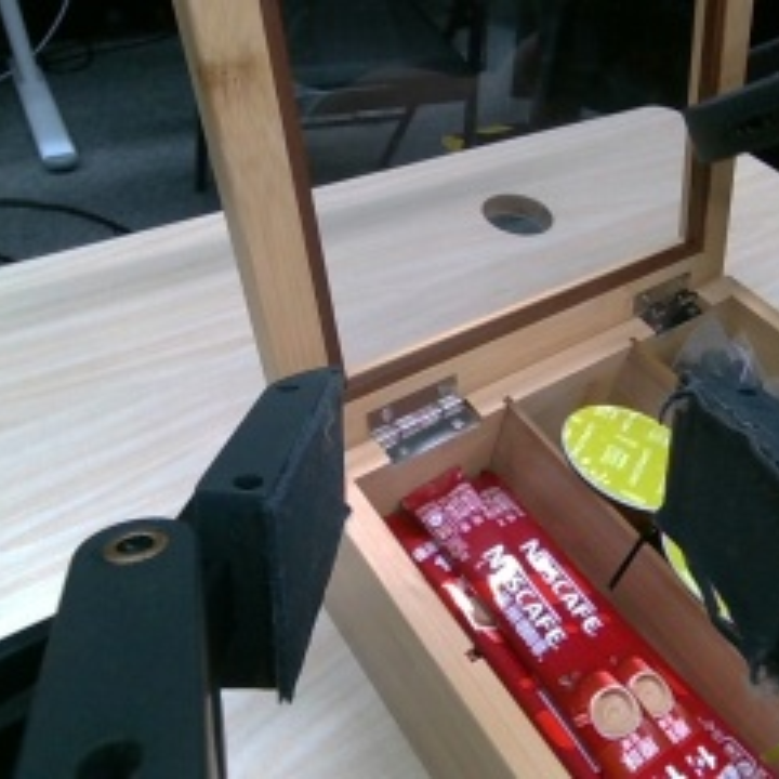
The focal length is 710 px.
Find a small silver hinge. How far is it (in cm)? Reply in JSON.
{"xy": [423, 417], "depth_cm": 25.2}
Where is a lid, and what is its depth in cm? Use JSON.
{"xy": [452, 261], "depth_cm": 24.8}
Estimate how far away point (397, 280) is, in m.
0.236
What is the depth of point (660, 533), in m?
0.234
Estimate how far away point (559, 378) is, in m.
0.275
